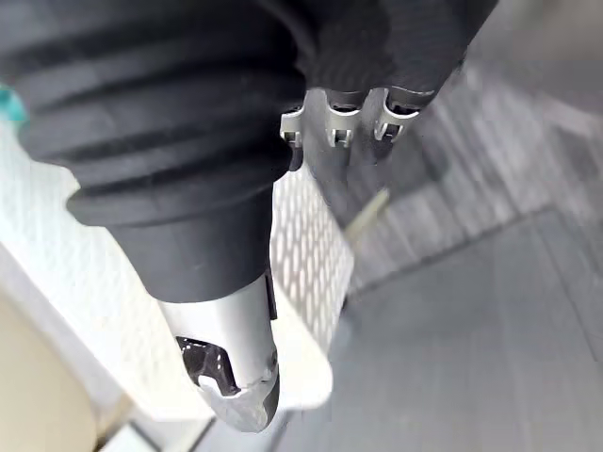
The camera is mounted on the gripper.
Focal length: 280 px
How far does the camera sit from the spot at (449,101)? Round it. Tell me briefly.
The range from the camera to the spot at (449,101) is 53 cm.
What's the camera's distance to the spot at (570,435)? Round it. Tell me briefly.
The camera is separated from the spot at (570,435) by 22 cm.
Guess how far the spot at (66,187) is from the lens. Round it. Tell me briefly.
Relative to the camera, the spot at (66,187) sits at a depth of 26 cm.
